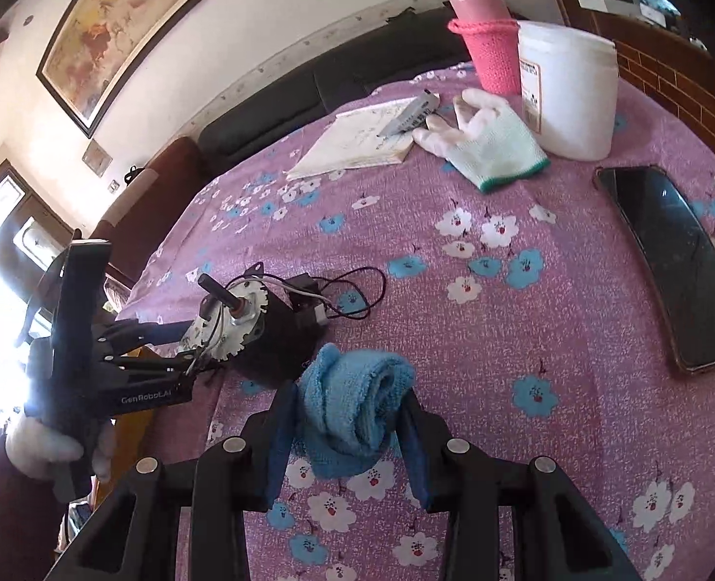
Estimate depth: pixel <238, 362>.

I'd say 16.1 cm.

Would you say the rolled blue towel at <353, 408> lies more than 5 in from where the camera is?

nope

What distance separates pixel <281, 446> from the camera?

Estimated at 8.0 cm.

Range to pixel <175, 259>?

I'd estimate 46.4 cm.

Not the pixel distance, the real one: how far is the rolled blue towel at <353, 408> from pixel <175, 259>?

The distance is about 50.4 cm.

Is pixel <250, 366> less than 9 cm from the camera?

nope

